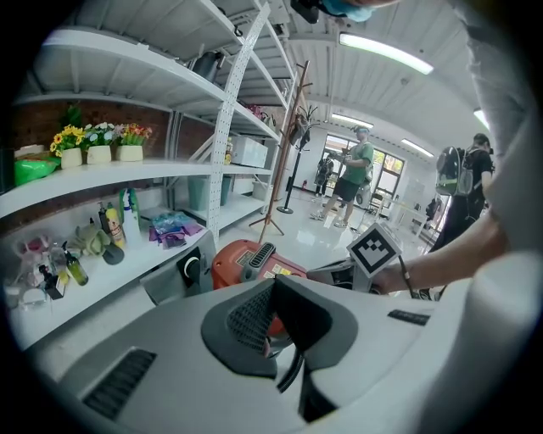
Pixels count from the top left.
- i need the depth for the surface at (211,108)
I need it in feet.
- 2.4 ft.
- The surface at (166,257) is how far from the camera? I need it in feet.
- 1.8 ft.
- how much farther is the surface at (308,219) compared to the surface at (293,137)
I need it in feet.
- 3.4 ft.
- I need to know which of the surface at (280,182) and the surface at (319,227) is farther from the camera.
- The surface at (280,182).
- Estimate the real-world distance between the surface at (211,108) and the surface at (166,257). I need it in feet.
- 3.4 ft.
